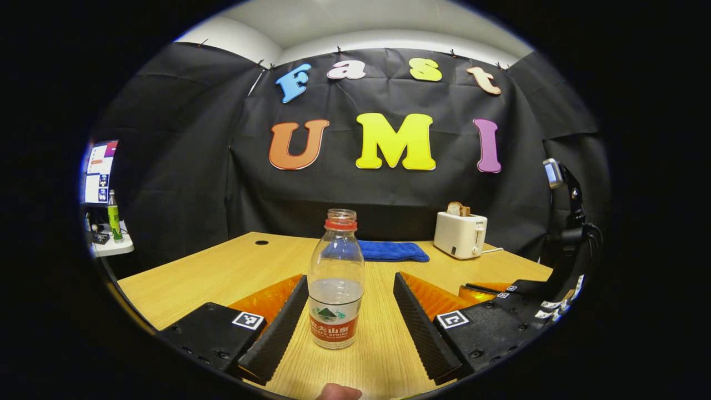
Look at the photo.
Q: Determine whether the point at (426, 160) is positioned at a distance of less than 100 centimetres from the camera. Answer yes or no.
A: Yes
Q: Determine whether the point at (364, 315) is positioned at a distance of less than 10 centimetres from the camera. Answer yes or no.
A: No
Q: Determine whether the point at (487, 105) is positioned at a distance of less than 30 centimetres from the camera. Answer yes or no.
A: No
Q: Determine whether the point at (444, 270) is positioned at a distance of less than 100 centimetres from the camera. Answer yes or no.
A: Yes
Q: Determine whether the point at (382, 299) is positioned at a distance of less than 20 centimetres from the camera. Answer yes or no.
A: No
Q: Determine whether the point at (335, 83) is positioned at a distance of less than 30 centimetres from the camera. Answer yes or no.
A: No
